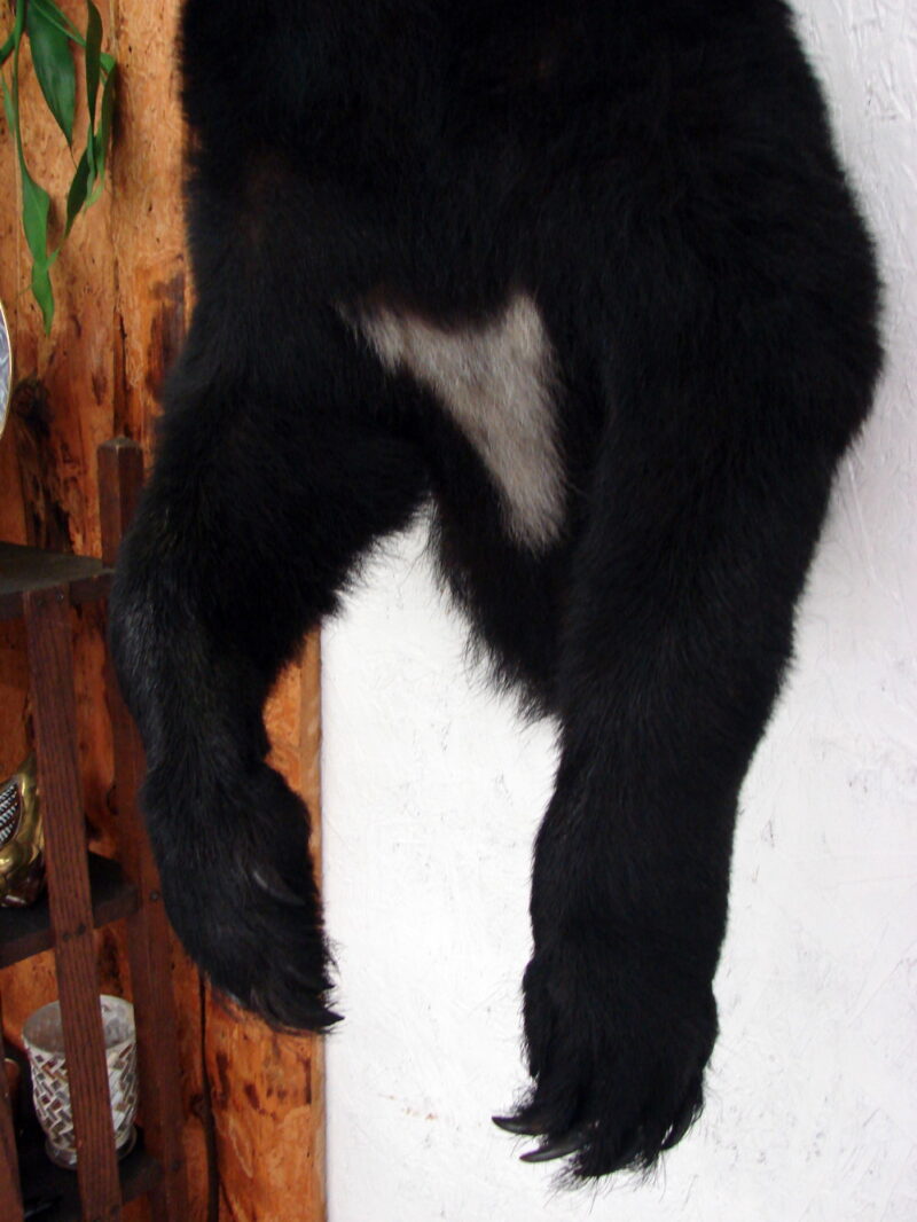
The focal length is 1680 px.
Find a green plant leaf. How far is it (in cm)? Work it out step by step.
Position in the image: (103, 134)
Edges: (93, 203), (112, 69)
Apparent span = √((112 − 93)² + (203 − 69)²) = 135 px
True span ≈ 11.0 cm
Distance from the camera = focal length × true span / apparent span = 1680 × 11.0 / 135 = 136.9 cm
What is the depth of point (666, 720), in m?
0.876
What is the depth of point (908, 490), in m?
1.030
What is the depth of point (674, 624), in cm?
87.4
